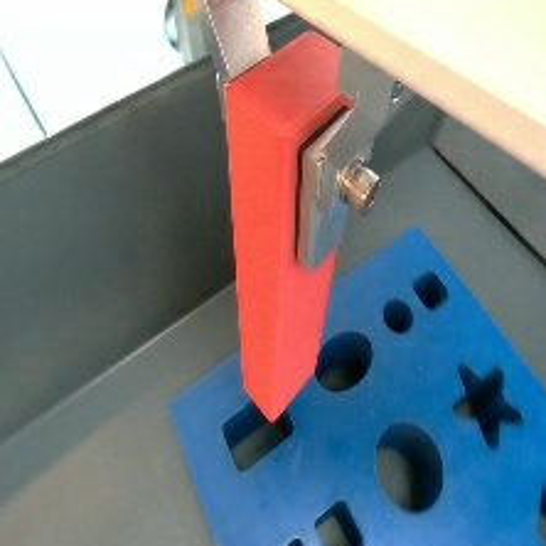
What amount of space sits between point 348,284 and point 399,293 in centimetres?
4.0

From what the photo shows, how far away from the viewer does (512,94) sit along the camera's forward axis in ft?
0.207

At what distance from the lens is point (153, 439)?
11.89 inches

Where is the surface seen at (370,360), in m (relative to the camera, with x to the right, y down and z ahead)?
(0.071, 0.048, 0.282)

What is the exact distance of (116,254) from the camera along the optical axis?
0.292 meters

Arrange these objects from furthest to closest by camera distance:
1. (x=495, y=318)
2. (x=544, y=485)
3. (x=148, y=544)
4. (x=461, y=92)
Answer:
(x=495, y=318)
(x=148, y=544)
(x=544, y=485)
(x=461, y=92)

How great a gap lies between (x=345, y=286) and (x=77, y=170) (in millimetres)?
202

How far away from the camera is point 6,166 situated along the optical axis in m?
0.230

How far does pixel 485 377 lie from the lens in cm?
27.0

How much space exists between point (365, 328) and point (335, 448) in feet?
0.236

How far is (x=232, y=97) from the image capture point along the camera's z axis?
4.57 inches

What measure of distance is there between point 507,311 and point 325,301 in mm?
239

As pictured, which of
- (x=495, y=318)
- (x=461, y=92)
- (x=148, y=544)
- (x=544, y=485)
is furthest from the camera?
(x=495, y=318)

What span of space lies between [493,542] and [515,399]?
7.5 cm

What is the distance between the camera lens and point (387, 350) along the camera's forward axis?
27.7 cm

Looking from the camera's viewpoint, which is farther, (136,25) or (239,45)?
(136,25)

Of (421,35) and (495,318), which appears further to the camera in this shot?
(495,318)

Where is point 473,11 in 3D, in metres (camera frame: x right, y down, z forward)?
(0.034, -0.034, 0.066)

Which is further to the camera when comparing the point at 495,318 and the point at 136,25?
the point at 136,25

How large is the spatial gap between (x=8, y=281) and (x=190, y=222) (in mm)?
131

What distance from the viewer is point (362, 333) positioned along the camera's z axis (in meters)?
0.284

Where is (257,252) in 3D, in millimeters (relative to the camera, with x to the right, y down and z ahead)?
(-6, -6, 148)

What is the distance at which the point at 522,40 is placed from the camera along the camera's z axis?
63mm
